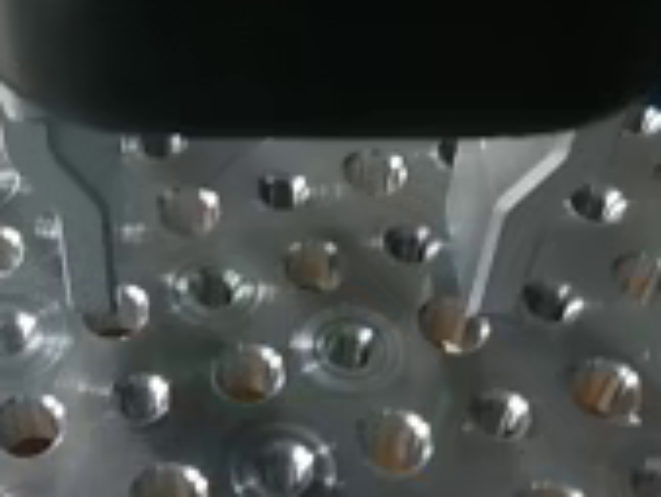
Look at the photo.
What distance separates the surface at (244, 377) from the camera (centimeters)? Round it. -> That's 15 centimeters.
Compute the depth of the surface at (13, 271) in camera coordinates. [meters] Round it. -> The depth is 0.16 meters.
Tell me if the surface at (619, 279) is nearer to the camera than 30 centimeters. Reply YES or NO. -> YES.
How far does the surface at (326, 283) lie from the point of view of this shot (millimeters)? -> Close to 162 millimeters.
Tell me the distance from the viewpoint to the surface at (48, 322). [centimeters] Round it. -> It's roughly 15 centimeters from the lens.
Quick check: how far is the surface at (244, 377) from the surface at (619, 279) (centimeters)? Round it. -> About 5 centimeters, straight-line.
